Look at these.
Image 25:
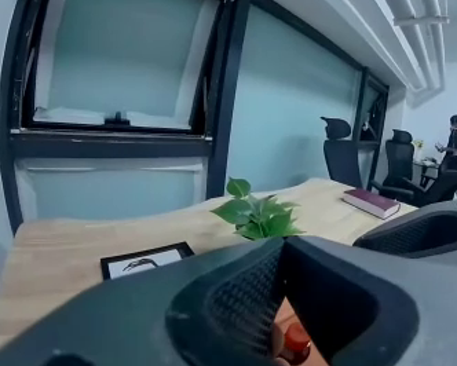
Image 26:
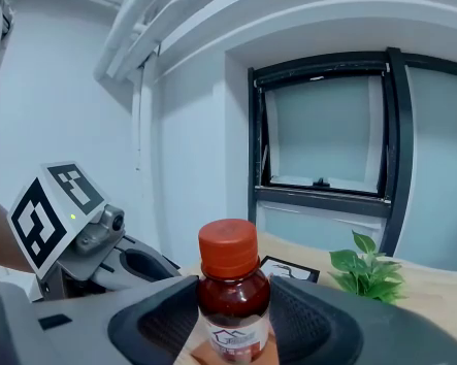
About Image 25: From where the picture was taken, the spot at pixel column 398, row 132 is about 199.9 centimeters away.
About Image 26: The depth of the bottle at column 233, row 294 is 7.1 centimeters.
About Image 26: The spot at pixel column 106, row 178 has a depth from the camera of 130.8 centimeters.
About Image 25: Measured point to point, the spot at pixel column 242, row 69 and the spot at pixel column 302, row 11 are 56.9 centimeters apart.
